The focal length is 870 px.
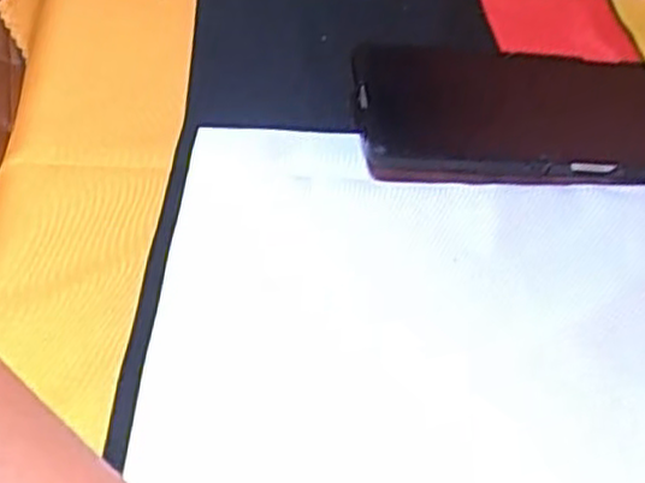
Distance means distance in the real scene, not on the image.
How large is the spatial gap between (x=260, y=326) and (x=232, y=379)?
3.2 cm

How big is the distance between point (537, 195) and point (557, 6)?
168mm

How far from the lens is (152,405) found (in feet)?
1.460

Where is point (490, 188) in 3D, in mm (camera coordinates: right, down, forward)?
(76, -24, 391)

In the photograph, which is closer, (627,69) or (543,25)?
(627,69)

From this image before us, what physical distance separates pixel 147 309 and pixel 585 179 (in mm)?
209

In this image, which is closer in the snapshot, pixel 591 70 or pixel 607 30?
pixel 591 70

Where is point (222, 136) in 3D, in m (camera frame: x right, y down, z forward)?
(-0.047, -0.050, 0.408)

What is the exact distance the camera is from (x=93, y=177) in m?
0.377

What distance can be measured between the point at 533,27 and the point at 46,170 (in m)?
0.291

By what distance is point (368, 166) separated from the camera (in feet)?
1.273

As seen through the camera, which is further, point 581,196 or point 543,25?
point 543,25

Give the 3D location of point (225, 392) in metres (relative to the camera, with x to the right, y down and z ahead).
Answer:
(-0.048, 0.075, 0.430)

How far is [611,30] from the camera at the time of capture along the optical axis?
51.0cm

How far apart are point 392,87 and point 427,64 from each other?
0.079ft

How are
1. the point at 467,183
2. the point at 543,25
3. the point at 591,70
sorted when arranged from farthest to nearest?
the point at 543,25
the point at 591,70
the point at 467,183

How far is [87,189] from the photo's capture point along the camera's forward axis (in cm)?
37.1

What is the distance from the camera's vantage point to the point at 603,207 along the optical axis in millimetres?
391

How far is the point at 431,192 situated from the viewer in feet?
1.277

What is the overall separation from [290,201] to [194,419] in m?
0.123

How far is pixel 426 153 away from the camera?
1.273 feet

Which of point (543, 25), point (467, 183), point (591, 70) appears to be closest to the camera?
point (467, 183)

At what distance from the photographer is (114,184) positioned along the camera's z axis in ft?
1.228
